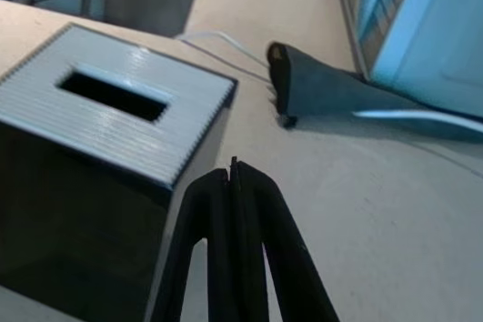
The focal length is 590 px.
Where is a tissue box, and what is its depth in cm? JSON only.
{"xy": [96, 123], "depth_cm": 33.8}
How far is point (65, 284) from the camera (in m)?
0.394
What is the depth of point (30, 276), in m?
0.403
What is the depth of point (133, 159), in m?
0.319
